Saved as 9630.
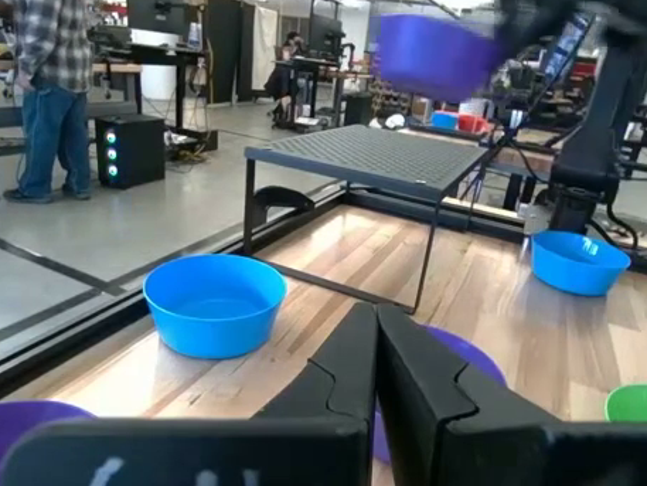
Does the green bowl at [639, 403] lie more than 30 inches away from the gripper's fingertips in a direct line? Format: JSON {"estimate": false}
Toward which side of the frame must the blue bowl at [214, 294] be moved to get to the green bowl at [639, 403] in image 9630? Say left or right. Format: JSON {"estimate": "right"}
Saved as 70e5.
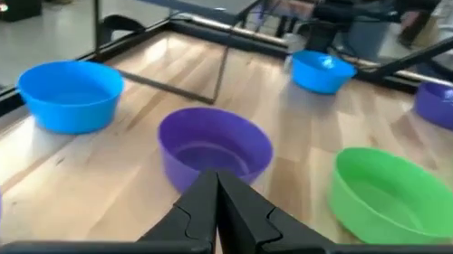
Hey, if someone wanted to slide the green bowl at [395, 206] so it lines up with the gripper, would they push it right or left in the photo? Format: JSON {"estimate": "left"}
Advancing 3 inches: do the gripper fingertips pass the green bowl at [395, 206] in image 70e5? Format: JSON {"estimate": false}
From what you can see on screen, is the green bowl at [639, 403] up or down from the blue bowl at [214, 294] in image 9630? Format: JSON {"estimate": "down"}
